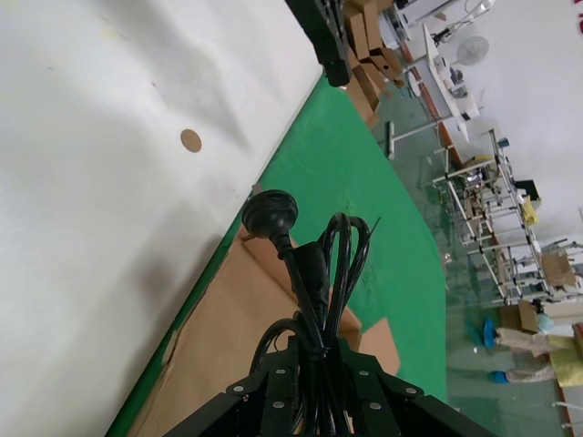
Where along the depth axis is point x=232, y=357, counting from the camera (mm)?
334 mm
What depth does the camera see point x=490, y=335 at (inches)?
152.8 in
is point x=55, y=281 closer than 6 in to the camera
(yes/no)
no
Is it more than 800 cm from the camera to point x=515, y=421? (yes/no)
no
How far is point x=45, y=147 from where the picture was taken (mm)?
261 mm
